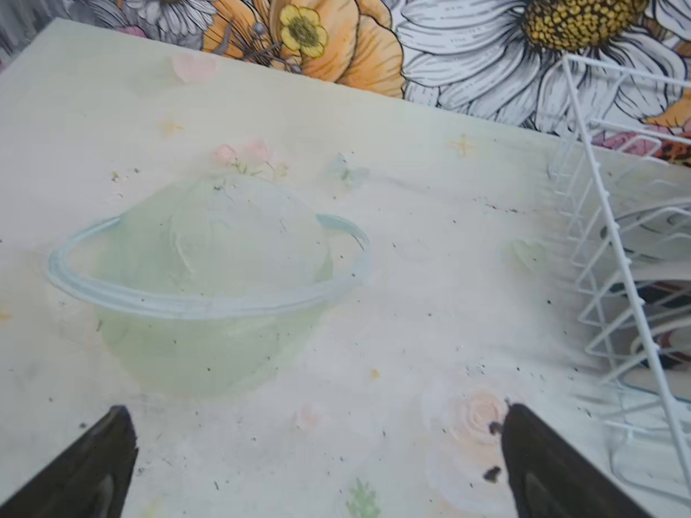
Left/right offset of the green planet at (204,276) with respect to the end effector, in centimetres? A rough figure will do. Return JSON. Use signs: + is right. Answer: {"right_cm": -10}
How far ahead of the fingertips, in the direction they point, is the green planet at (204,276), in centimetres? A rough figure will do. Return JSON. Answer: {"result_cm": 20}
